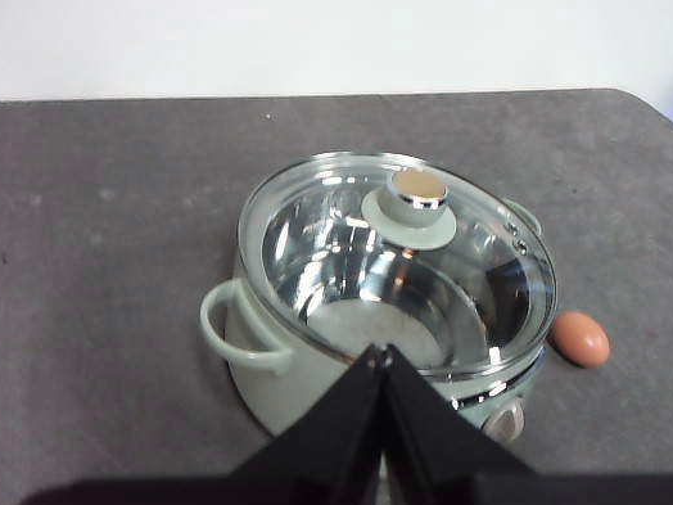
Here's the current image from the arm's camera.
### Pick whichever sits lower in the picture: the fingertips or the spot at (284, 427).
The spot at (284, 427).

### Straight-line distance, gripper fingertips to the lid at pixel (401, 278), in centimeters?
About 39.4 centimeters.

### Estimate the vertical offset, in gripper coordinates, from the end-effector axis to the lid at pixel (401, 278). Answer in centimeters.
14.0 centimeters down.

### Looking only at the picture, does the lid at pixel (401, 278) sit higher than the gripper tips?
Yes.

